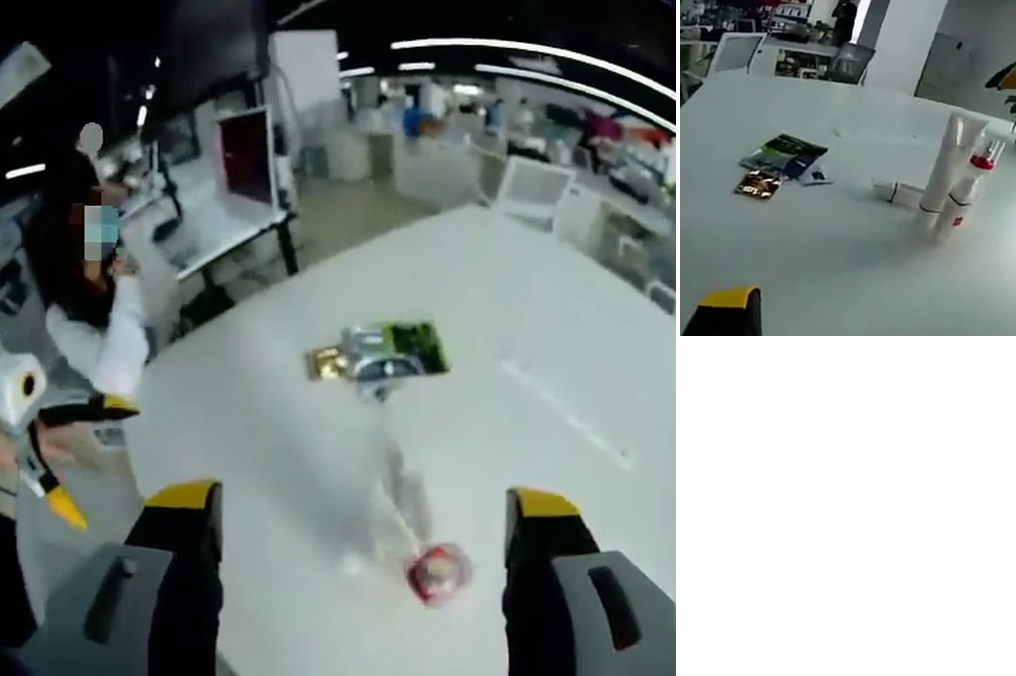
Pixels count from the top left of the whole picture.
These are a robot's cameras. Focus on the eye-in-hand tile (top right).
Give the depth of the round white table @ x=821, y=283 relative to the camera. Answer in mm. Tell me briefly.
264 millimeters.
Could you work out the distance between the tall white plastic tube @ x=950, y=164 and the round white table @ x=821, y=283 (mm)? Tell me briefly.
About 226 millimeters apart.
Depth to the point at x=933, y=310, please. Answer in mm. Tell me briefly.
About 247 millimeters.
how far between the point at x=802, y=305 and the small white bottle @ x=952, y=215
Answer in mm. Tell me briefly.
Roughly 224 millimeters in a straight line.
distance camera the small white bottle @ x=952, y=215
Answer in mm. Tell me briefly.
Estimated at 318 millimeters.
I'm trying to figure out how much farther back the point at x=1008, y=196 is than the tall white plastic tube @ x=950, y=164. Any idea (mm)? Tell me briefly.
Around 198 millimeters deeper.
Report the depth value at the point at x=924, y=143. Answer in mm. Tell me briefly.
Approximately 702 millimeters.
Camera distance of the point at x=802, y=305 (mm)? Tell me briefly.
About 235 millimeters.
